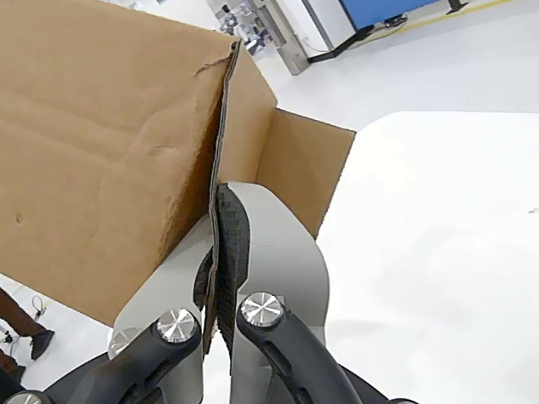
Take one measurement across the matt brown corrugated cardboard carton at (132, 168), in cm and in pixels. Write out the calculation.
Real size ≈ 8.5 cm
Edge pixels: (92, 316), (172, 22)
Apparent size = sqrt((172 - 92)^2 + (316 - 22)^2) = 305 px
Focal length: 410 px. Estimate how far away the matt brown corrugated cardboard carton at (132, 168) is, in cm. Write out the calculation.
Depth = focal length * real size / apparent size = 410 * 8.5 / 305 = 11.4 cm
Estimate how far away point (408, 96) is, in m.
2.488
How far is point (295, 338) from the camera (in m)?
0.080
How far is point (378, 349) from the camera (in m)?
0.319
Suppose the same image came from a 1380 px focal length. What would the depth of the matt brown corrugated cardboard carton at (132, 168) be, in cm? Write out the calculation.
Depth = focal length * real size / apparent size = 1380 * 8.5 / 305 = 38.5 cm
